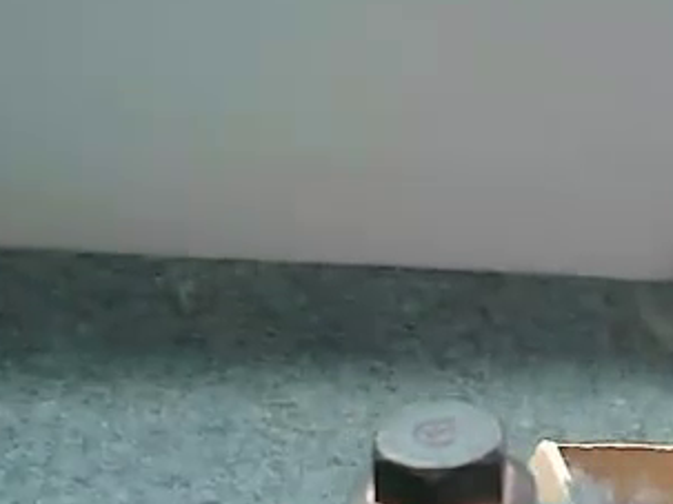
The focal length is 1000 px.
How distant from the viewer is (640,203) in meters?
0.576

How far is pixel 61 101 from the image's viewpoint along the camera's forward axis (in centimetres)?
46.7

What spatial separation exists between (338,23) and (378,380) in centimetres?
16.4

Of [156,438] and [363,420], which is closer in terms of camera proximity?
[156,438]

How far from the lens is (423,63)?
494 millimetres

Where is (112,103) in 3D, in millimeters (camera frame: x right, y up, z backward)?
(-98, 65, -473)

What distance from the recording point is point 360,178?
0.524 metres

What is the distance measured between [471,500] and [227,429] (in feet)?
1.039

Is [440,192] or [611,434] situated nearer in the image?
[611,434]

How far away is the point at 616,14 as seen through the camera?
50.2 centimetres

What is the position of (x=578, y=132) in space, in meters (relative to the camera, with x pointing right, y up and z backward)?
(0.130, 0.065, -0.537)

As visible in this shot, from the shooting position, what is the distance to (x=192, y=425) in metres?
0.416

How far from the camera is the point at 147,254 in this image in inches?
20.43

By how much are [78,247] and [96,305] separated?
47 millimetres

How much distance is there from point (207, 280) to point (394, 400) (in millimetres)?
116

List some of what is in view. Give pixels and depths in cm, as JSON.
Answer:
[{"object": "bolt", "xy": [447, 489], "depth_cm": 10.9}]

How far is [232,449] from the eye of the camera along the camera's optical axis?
0.408 meters

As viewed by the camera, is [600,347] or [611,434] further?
[600,347]
